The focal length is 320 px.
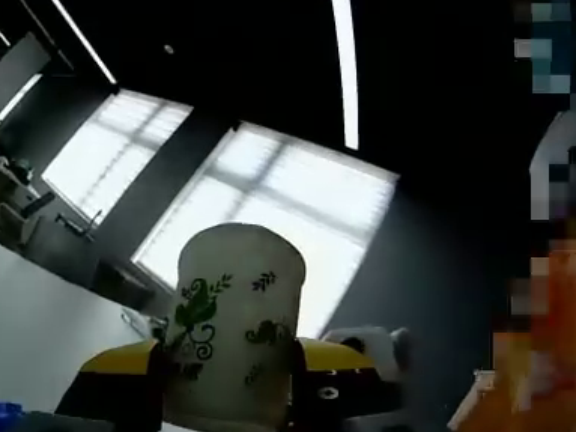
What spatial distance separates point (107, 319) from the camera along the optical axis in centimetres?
103.1

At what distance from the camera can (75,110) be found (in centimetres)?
398.4

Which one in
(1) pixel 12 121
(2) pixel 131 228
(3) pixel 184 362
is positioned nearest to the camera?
(3) pixel 184 362

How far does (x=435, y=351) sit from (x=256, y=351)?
2.24 meters

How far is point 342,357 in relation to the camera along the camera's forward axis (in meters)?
0.10

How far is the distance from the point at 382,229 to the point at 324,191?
0.61 metres

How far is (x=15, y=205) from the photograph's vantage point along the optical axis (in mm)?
2203

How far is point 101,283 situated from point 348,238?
1.89 m

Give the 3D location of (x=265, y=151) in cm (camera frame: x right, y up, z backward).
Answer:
(-20.9, 61.8, -300.3)

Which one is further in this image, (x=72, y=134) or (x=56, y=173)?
(x=72, y=134)

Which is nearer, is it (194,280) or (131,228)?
(194,280)

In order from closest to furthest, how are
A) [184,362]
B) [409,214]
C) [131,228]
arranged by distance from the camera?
1. [184,362]
2. [409,214]
3. [131,228]

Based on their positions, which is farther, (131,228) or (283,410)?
(131,228)

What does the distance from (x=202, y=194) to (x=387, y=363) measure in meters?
2.82

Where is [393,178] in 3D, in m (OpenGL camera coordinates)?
(0.911, 0.309, -2.615)

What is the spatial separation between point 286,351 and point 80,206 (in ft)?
12.22

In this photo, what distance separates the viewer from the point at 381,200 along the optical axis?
255.7 cm

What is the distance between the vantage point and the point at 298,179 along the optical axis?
2.79 m

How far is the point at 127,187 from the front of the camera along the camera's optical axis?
2999 mm

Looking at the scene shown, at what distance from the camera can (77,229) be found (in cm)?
257.5

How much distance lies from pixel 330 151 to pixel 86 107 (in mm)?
3781

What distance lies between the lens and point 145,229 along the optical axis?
2.72 m

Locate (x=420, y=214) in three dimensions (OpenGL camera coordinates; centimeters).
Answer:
(106.2, 0.4, -238.4)
